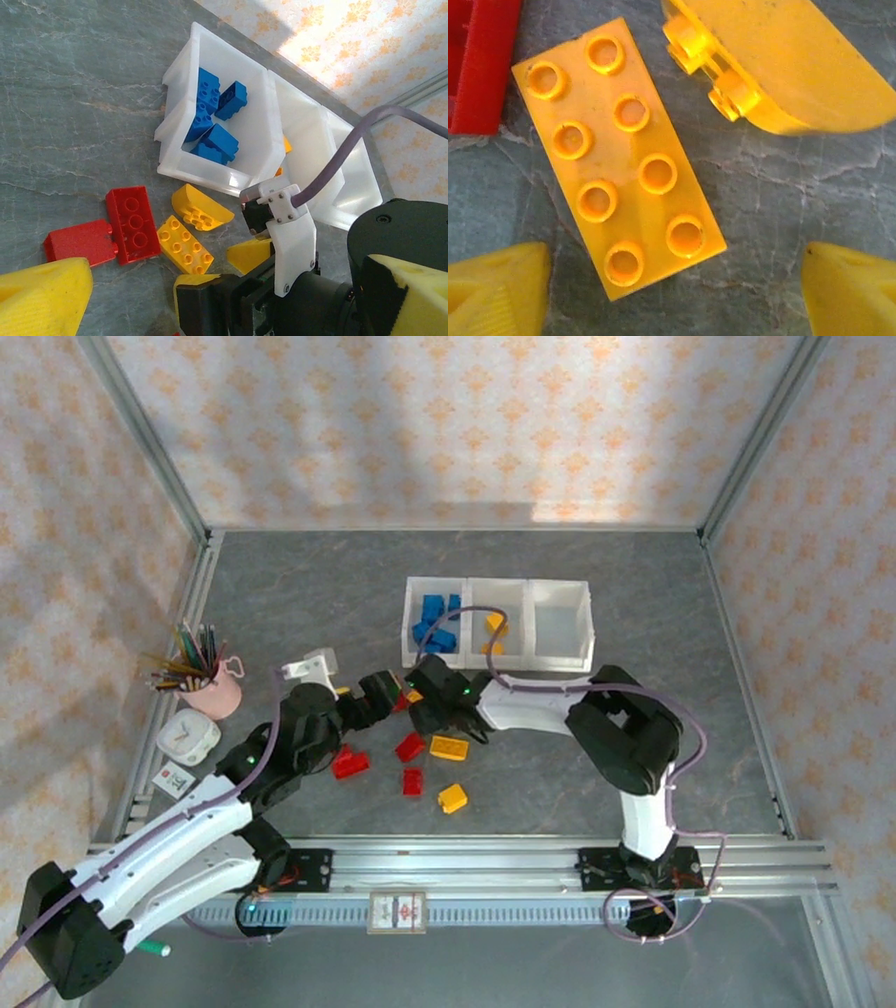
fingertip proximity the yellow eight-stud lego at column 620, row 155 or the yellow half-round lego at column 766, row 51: the yellow eight-stud lego
